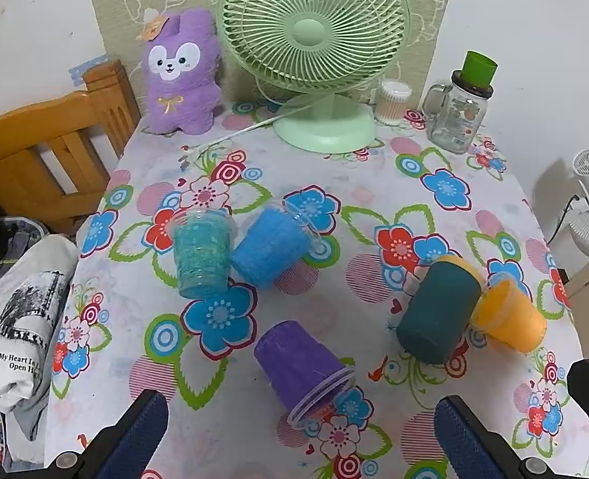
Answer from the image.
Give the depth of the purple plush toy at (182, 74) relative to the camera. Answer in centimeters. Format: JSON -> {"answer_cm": 44.6}
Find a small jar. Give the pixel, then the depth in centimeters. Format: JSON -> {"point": [392, 101], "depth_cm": 51.5}
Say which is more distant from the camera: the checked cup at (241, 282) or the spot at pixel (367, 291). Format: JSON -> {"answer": null}
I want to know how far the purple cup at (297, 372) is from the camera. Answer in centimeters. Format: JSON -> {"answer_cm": 24.1}
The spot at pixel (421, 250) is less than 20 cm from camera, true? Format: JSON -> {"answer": false}
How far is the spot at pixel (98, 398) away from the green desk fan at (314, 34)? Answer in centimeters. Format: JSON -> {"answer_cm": 45.9}
